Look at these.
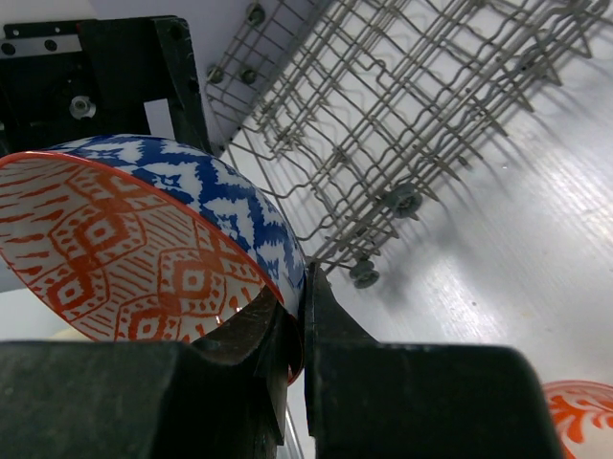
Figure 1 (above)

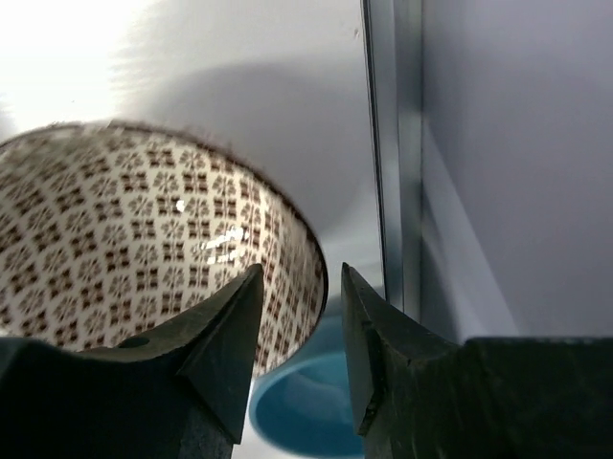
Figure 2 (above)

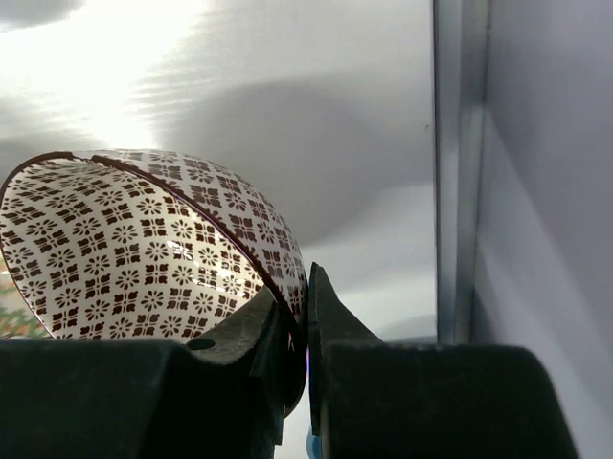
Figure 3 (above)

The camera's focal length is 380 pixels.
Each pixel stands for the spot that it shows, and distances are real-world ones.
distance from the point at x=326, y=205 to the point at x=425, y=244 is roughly 2.2 inches
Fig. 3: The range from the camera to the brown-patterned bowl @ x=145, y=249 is 6.3 inches.
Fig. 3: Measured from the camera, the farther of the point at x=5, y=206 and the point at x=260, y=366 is the point at x=5, y=206.
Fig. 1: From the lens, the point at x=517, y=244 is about 13.2 inches away.
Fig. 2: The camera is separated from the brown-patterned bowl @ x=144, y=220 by 6.4 inches.
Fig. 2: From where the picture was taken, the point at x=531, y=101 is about 3.8 inches away.
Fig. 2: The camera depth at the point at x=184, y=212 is 6.4 inches.
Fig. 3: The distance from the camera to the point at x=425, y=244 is 7.5 inches.
